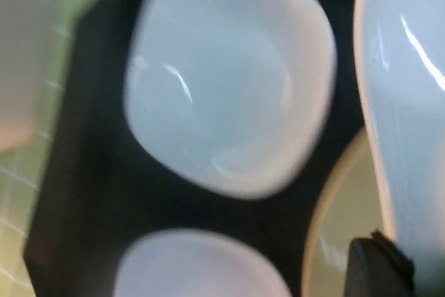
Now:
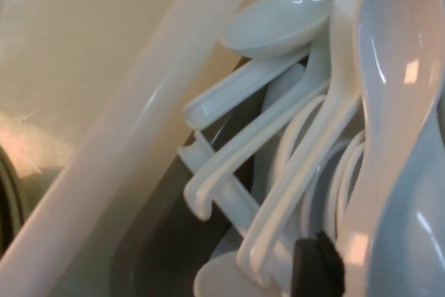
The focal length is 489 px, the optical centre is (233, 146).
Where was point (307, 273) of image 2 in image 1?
on the gripper
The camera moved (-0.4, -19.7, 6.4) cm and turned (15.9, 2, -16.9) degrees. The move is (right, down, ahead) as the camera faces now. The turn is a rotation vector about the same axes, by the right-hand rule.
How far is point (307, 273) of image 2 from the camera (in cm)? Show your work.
Match in image 1: it moves with the camera, so can't triangulate
Depth ≈ 9.4 cm
